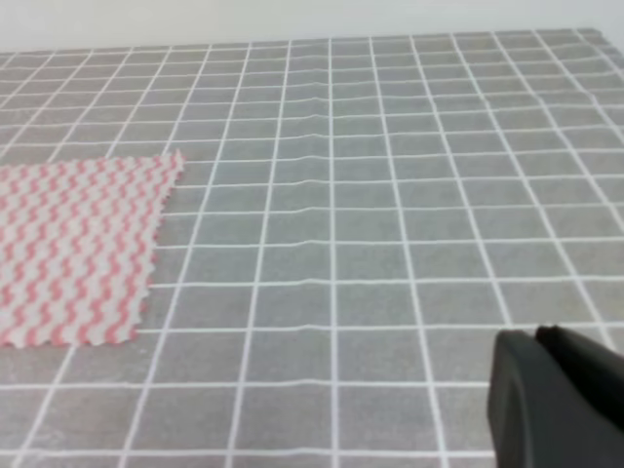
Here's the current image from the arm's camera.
Depth reading at point (575, 180)? 423 millimetres.
Depth reading at point (562, 231)? 373 millimetres.
Depth reading at point (132, 243)? 369 millimetres.
Depth reading at point (58, 354)? 295 millimetres.
Depth reading at point (73, 37)? 668 millimetres.
